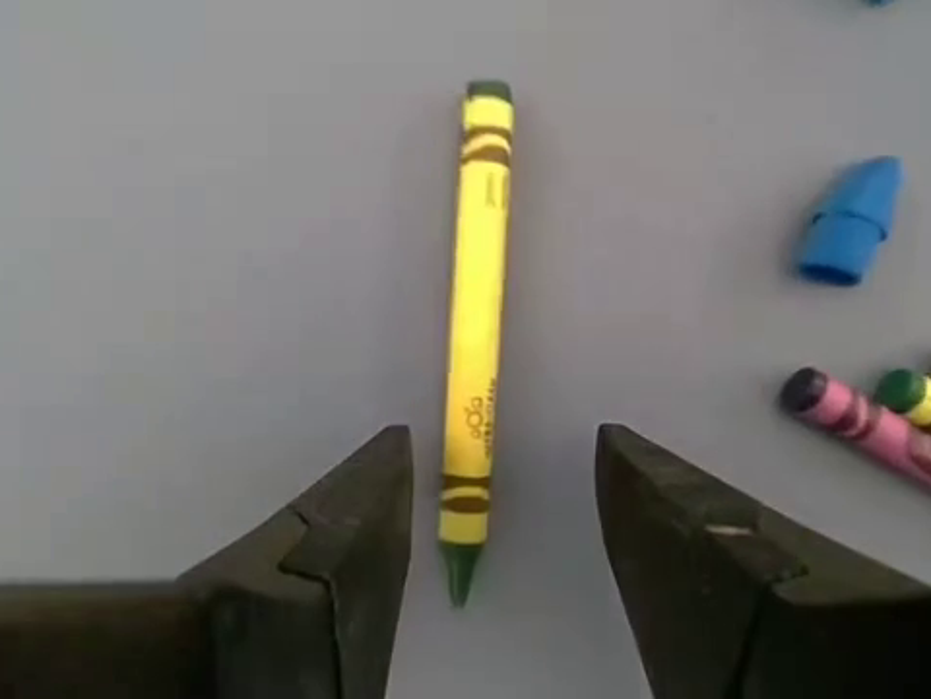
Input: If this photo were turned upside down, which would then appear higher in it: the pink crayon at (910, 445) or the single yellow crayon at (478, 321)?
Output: The pink crayon.
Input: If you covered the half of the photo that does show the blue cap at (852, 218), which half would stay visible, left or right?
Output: Left.
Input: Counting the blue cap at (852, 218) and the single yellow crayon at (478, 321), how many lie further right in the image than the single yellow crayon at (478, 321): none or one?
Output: One.
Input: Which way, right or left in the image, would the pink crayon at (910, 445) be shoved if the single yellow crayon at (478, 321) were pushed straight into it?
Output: Right.
